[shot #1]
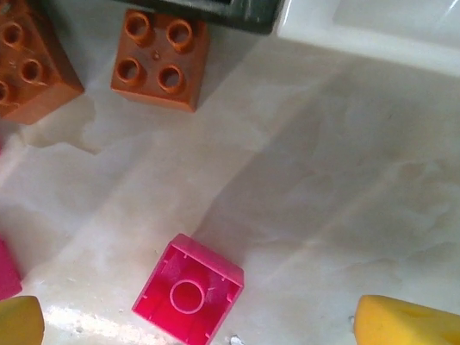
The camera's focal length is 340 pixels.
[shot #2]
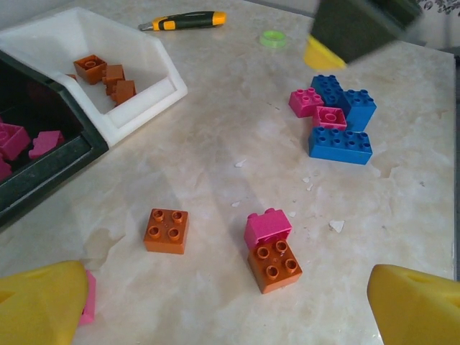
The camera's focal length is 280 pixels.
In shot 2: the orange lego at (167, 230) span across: 3.2 cm
